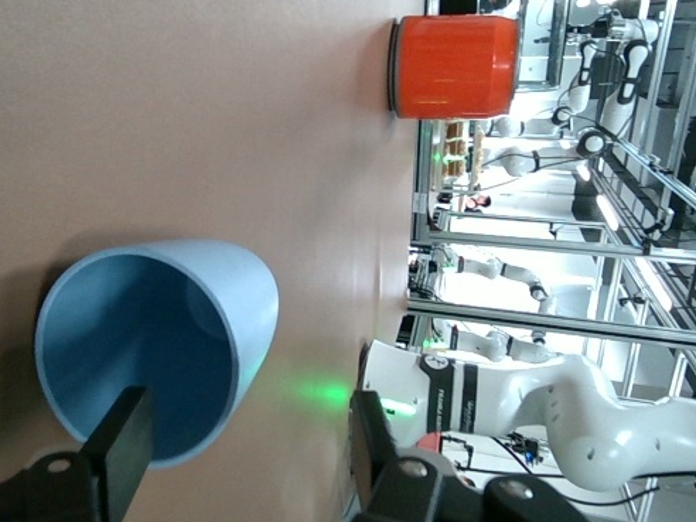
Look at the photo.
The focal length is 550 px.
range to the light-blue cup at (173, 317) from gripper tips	12 centimetres
